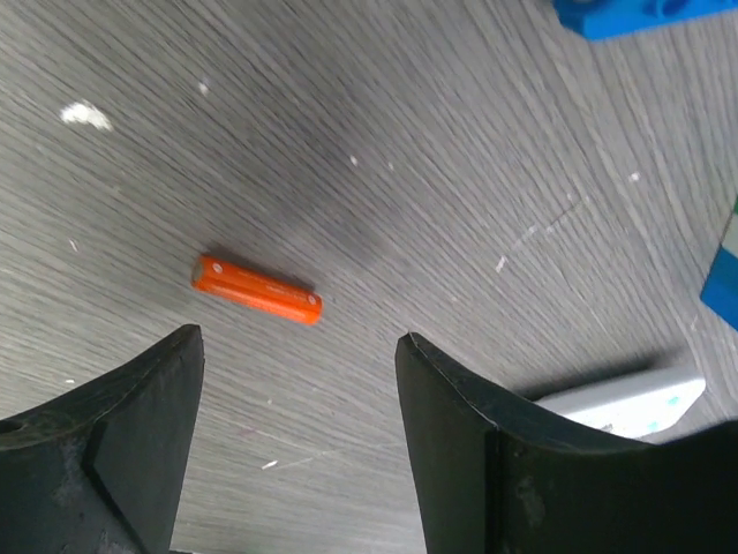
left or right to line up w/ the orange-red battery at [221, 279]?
left
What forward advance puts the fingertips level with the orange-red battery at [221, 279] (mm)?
12 mm
